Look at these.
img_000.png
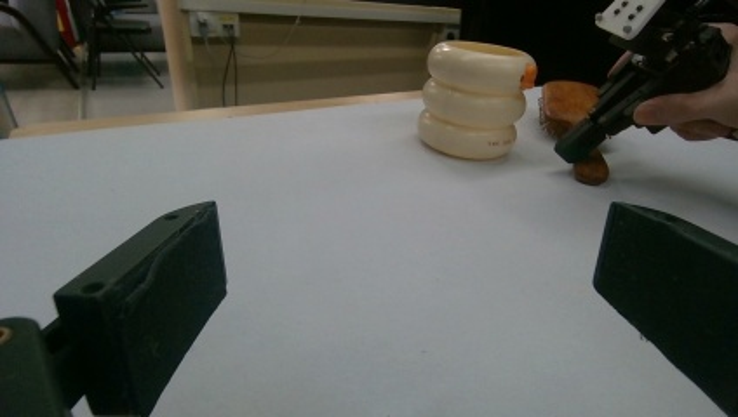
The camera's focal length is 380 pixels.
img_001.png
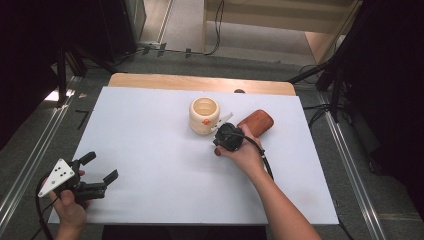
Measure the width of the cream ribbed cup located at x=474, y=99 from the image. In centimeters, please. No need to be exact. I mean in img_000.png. 10
